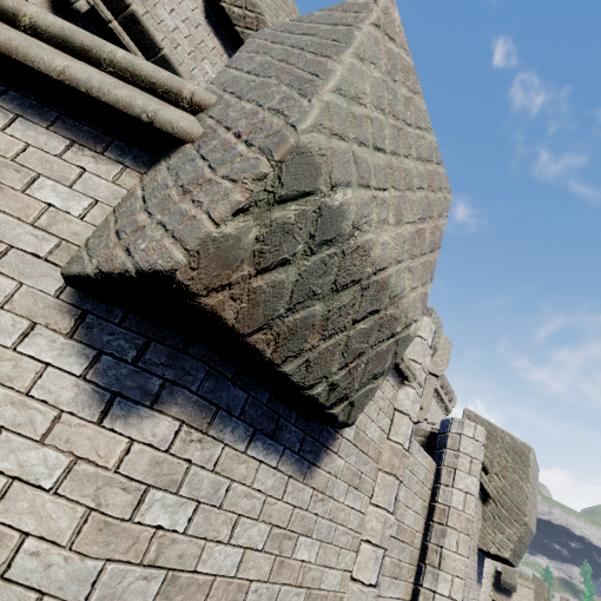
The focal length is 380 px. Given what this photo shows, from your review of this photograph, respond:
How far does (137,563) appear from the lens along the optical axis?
1.39 meters

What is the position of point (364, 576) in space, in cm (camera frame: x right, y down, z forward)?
(46, 192, 258)

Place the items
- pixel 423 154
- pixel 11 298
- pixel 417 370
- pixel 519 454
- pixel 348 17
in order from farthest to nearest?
pixel 519 454 → pixel 417 370 → pixel 423 154 → pixel 348 17 → pixel 11 298

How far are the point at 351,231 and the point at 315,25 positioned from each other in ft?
4.16

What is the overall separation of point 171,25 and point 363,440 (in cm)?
684

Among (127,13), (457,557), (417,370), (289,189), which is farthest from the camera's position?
(127,13)

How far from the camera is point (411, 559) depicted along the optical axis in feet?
15.3

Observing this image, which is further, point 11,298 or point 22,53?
point 22,53

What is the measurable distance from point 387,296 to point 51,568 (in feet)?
5.30

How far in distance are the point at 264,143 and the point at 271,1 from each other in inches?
305

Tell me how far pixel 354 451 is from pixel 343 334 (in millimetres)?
1258

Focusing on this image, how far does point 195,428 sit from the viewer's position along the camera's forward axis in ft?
5.19

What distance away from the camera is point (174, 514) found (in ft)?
4.96

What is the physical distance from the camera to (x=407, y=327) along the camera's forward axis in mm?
2045

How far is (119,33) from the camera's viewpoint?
5.59 meters

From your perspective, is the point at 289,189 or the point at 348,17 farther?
the point at 348,17

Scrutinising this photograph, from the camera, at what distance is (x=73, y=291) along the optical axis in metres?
1.62

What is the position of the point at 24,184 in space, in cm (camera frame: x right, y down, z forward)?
(-122, -52, 177)

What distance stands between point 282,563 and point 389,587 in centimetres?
299

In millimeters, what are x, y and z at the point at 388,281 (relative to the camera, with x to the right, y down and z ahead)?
(437, -96, 1822)

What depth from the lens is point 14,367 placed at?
1.47 metres

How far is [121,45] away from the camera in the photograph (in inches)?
223
